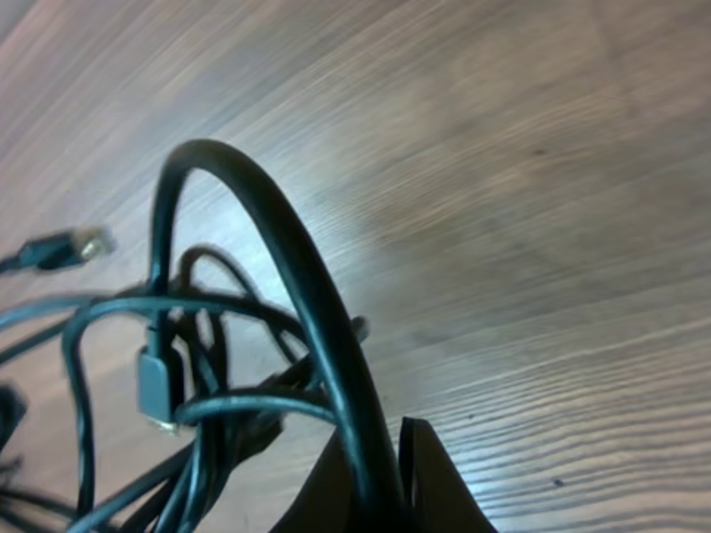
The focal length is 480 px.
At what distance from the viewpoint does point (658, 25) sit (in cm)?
26.3

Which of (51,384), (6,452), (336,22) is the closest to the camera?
(336,22)

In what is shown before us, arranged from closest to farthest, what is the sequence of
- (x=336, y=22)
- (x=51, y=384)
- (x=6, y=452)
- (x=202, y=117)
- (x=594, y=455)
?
(x=594, y=455)
(x=336, y=22)
(x=202, y=117)
(x=51, y=384)
(x=6, y=452)

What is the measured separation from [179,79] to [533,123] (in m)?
0.313

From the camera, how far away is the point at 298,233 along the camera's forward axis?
0.237 feet

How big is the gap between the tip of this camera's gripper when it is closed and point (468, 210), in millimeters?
258

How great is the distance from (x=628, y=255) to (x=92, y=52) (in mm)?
514

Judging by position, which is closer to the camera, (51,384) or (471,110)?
(471,110)

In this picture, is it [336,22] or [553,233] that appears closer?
[553,233]

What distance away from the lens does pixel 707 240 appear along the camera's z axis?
265mm

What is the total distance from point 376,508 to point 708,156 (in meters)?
0.296

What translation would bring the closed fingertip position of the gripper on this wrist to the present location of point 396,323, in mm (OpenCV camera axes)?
(25, 9, 275)

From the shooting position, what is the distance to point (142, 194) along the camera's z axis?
48.2 centimetres

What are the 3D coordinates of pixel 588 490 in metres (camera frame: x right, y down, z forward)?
(0.161, 0.154, 0.317)

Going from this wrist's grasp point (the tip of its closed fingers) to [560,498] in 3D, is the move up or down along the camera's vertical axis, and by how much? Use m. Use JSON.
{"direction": "down", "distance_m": 0.129}

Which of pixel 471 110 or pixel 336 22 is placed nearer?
pixel 471 110

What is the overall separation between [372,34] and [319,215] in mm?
140

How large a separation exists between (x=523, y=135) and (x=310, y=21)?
18.7 centimetres

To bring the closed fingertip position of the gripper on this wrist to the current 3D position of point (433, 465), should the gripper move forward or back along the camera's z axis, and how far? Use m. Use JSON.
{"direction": "back", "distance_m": 0.023}

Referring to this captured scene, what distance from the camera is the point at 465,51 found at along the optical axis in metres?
0.317

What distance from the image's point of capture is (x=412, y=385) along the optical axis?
14.57 inches

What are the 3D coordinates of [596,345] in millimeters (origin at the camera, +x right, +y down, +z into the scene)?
(158, 52, 302)

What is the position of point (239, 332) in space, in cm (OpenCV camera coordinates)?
(-10.4, 6.0, 44.6)

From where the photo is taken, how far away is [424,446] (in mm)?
78

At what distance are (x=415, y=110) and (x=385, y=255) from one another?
10.8 cm

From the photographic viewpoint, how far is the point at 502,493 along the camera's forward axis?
34.7 centimetres

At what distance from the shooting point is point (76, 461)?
1.955 ft
